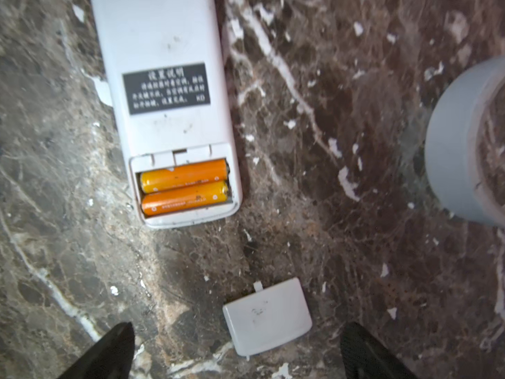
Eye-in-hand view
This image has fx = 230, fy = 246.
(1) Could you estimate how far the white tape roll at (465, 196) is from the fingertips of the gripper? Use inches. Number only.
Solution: 5.5
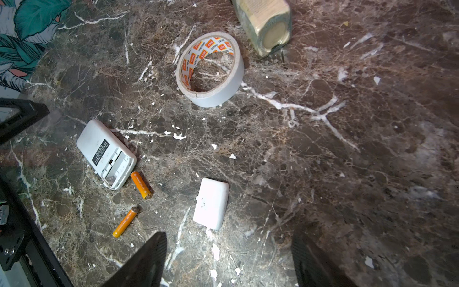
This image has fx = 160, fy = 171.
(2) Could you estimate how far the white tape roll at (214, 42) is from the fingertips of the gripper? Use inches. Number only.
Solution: 9.0
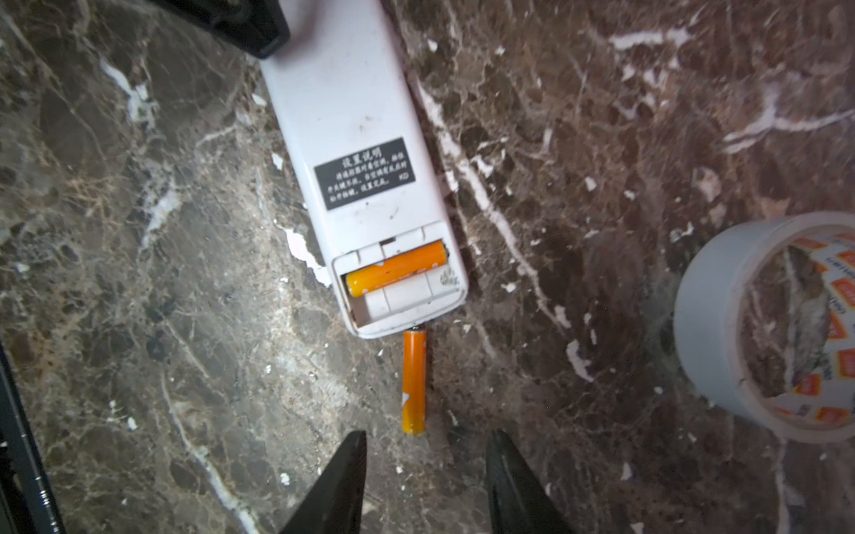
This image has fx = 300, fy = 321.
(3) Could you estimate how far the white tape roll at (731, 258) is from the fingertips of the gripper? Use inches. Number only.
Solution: 5.9
